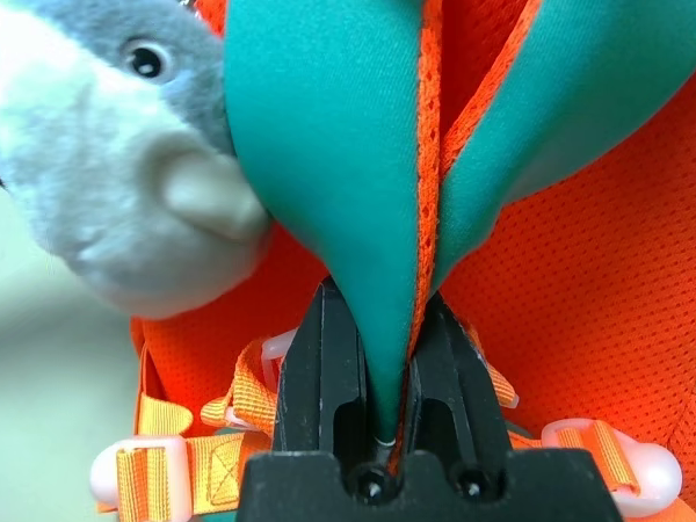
Check whether the distance from the camera to point (422, 266) exceeds 50 millimetres. Yes or no?
Answer: yes
The teal strap located at (330, 152) and point (580, 43): distance?
Answer: 42 millimetres
checking depth order, point (334, 20) or point (178, 378) nearer the camera?
Answer: point (334, 20)
From the camera, how far is point (580, 43)?
Answer: 68 millimetres
